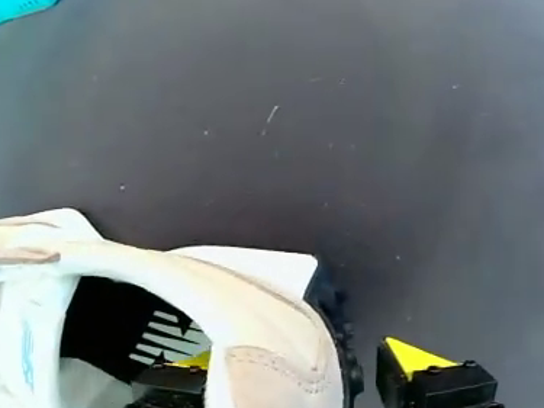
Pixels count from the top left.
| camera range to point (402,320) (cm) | 15 |
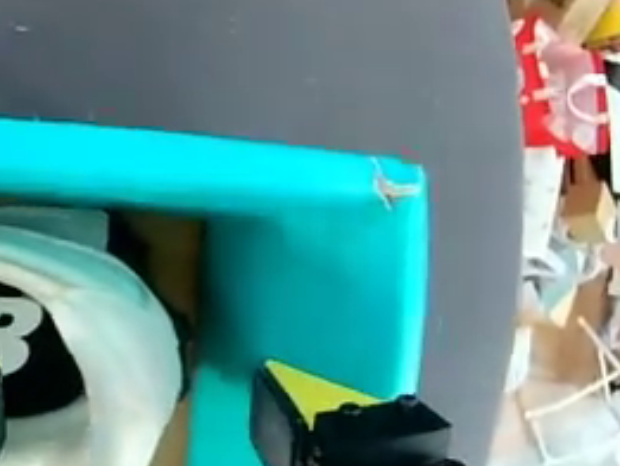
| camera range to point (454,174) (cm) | 30 |
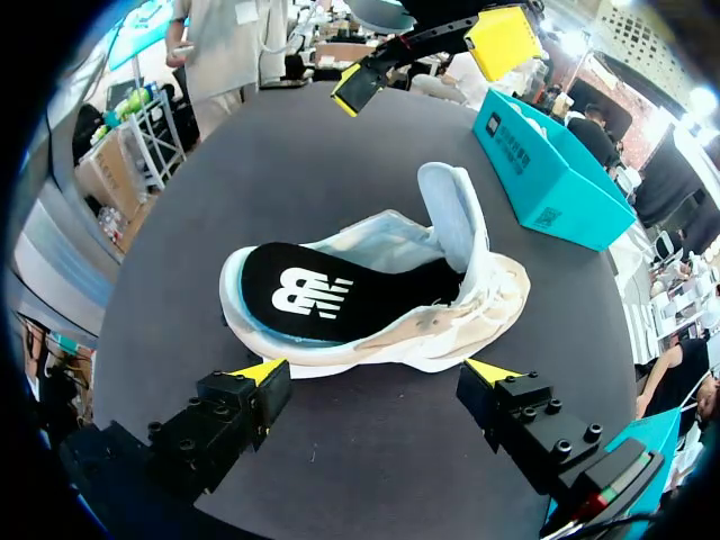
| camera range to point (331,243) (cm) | 17 |
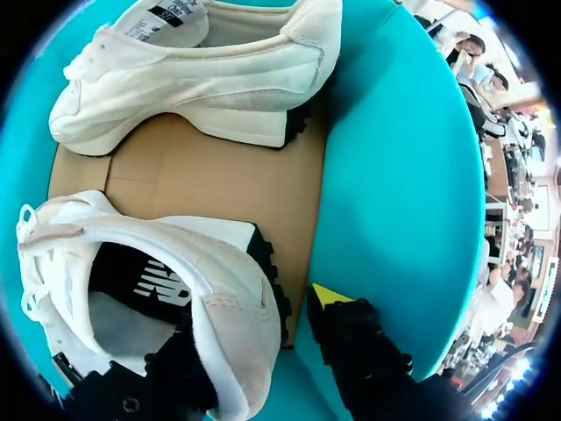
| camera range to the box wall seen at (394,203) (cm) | 7 |
